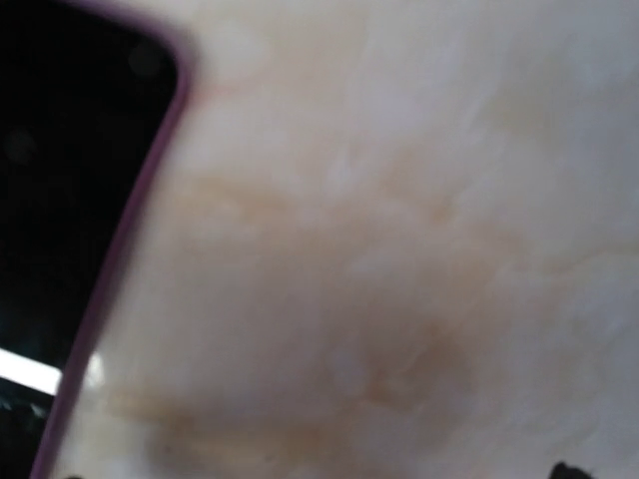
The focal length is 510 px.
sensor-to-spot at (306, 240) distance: 4 inches
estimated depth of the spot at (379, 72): 4 inches
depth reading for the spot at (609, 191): 4 inches
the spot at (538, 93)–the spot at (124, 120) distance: 4 inches
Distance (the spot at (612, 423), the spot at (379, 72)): 4 inches
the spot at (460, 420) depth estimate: 5 inches
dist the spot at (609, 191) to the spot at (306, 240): 3 inches
